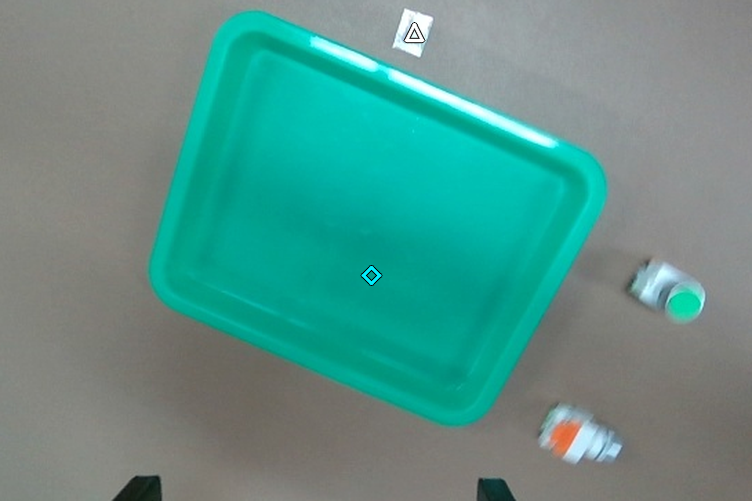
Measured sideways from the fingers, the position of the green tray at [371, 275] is 0.025 m right.
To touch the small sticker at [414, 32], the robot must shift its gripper 0.057 m right, 0.240 m up and 0.278 m forward.
